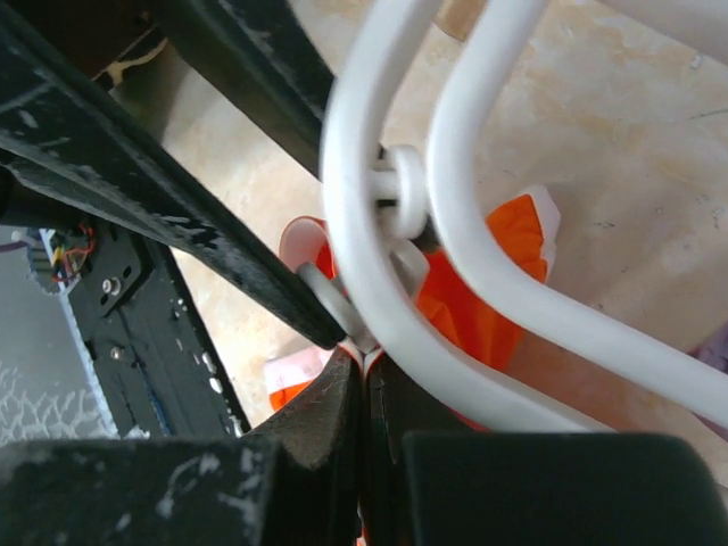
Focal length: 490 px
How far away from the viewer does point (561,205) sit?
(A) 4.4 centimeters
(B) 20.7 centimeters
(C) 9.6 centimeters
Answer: (B) 20.7 centimeters
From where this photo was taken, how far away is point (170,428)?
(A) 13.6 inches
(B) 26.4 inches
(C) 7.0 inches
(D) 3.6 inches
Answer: (A) 13.6 inches
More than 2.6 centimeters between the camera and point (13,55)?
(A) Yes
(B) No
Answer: (A) Yes
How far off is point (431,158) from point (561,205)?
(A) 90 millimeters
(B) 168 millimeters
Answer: (B) 168 millimeters
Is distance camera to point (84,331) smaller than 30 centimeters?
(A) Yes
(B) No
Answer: (B) No
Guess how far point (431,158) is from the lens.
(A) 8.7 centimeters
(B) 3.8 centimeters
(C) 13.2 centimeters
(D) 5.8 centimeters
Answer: (D) 5.8 centimeters
